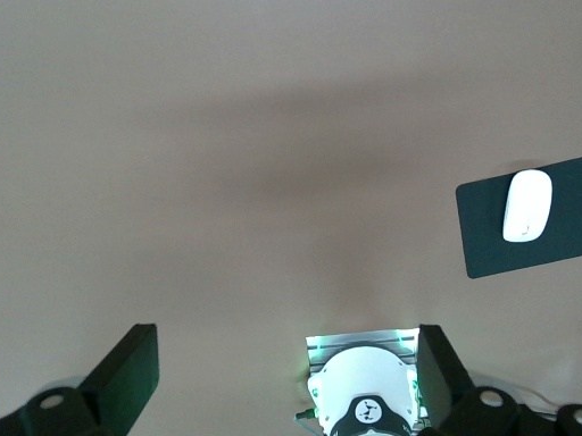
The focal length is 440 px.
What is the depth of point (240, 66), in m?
0.541
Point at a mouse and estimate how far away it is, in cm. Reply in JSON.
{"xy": [531, 186], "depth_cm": 58.9}
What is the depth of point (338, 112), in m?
0.565
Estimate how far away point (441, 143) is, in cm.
58.2
